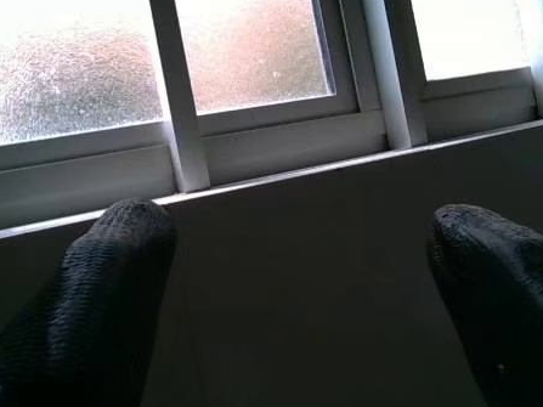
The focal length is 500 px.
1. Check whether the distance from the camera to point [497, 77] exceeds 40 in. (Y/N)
N
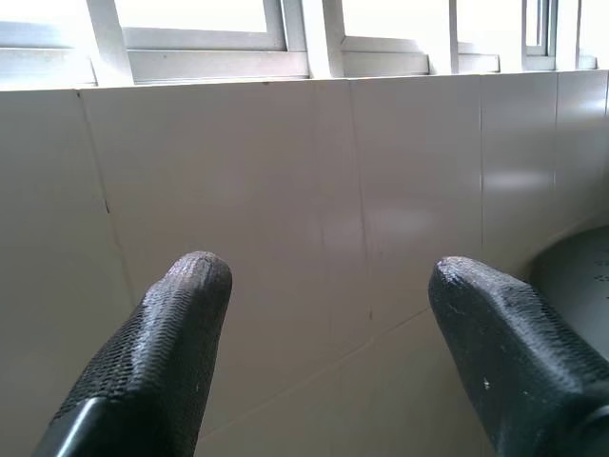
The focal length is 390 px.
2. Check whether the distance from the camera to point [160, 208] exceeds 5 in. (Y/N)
Y
